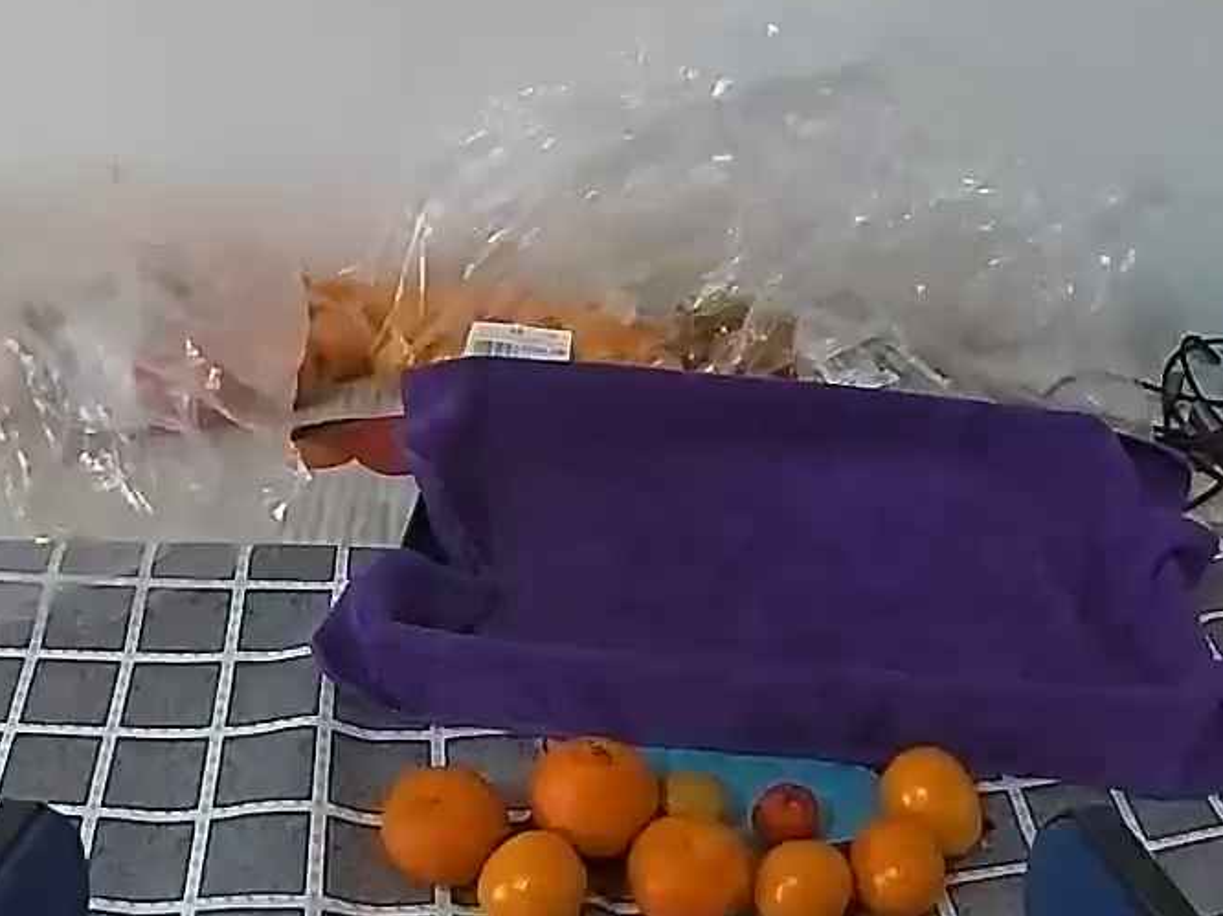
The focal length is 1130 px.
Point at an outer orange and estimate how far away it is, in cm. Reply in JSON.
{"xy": [592, 792], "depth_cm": 34.9}
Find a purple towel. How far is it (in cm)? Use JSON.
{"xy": [673, 560], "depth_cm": 48.7}
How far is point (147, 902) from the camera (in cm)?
33.7
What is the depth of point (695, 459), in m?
0.55
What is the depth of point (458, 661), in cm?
40.0
